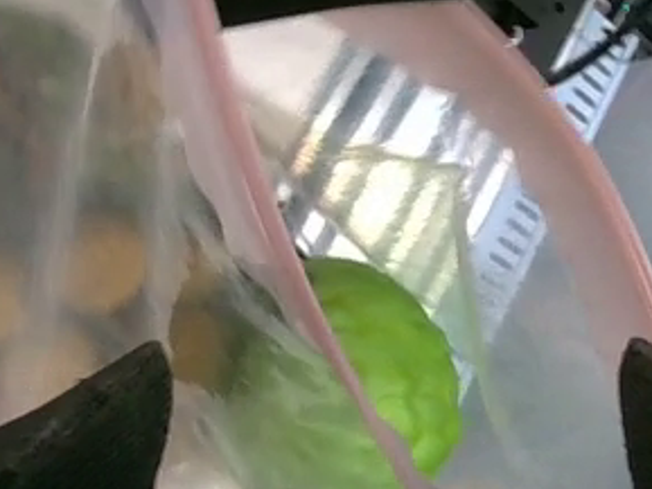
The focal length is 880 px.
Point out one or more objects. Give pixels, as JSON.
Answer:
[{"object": "zipper strip", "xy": [215, 111]}, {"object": "green round fruit", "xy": [371, 377]}]

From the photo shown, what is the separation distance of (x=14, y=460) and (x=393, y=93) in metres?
0.385

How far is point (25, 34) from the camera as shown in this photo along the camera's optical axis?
378 mm

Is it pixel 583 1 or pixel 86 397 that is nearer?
pixel 86 397

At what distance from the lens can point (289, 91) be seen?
0.440 metres

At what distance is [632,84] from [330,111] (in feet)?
0.658

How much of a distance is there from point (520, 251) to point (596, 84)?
0.113 metres

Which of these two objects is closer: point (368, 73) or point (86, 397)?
point (86, 397)

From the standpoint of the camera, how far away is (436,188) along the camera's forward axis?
18.55 inches

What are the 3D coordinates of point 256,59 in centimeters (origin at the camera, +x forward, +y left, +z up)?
(43.3, 3.3, 9.0)

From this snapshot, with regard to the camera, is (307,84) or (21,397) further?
(307,84)

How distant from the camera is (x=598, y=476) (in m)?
0.519

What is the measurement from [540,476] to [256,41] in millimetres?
291

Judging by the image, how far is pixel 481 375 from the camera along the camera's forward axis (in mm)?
481

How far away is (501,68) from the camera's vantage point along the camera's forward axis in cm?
13.5

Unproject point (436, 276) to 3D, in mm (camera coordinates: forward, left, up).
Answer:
(471, -60, -17)

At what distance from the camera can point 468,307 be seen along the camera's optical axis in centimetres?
47.9

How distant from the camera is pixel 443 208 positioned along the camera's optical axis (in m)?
0.473
